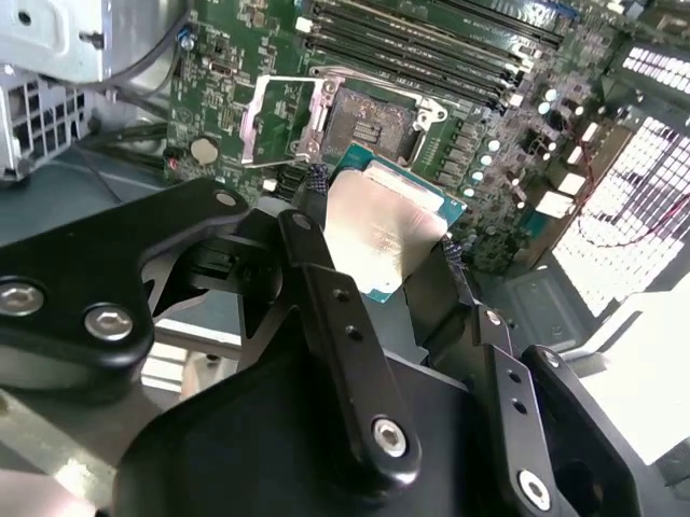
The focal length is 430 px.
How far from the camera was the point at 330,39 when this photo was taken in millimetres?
280

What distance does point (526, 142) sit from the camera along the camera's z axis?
1.047ft

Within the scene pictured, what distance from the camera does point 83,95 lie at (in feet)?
1.019

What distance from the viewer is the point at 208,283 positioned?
104mm

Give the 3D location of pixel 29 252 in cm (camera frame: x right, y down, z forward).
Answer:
(-4.8, -0.1, 6.5)

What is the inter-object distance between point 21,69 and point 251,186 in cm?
16.0

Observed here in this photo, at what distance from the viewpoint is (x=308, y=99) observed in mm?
305

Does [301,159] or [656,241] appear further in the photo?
[301,159]

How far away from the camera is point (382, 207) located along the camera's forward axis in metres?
0.142

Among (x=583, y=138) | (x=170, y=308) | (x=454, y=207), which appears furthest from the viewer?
(x=583, y=138)

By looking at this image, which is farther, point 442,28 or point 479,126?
point 479,126

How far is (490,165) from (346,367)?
0.979 feet

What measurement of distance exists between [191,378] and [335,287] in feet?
1.334

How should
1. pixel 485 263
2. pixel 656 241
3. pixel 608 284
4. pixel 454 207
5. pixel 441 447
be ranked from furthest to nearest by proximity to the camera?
pixel 485 263, pixel 608 284, pixel 656 241, pixel 454 207, pixel 441 447

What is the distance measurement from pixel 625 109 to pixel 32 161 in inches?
15.21

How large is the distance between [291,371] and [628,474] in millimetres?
68

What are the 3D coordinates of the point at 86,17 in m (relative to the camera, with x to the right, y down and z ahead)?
(-0.125, -0.116, 0.206)

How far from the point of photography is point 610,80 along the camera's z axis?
29.0cm

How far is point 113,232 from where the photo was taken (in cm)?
7.7

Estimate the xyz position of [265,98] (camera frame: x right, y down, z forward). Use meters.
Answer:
(-0.055, -0.113, 0.306)

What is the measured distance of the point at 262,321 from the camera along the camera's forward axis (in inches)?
4.25

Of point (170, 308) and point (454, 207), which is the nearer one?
point (170, 308)
